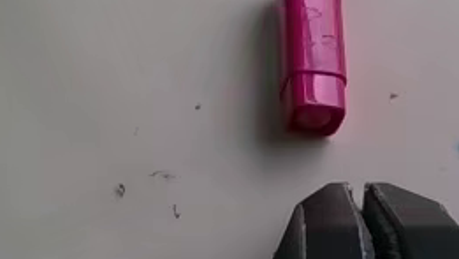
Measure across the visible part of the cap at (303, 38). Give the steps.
True size ≈ 1.0 cm
Endpoints: (281, 40), (344, 37)
Size in pixels = √((344 - 281)² + (40 - 37)²) = 63 px
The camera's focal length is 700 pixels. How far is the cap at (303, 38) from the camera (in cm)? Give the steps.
Depth = focal length × true size / size in pixels = 700 × 1.0 / 63 = 11.1 cm
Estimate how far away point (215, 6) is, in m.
0.127
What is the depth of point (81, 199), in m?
0.114
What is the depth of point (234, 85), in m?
0.121
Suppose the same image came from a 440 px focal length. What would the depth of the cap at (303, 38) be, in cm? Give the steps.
Depth = focal length × true size / size in pixels = 440 × 1.0 / 63 = 7.0 cm
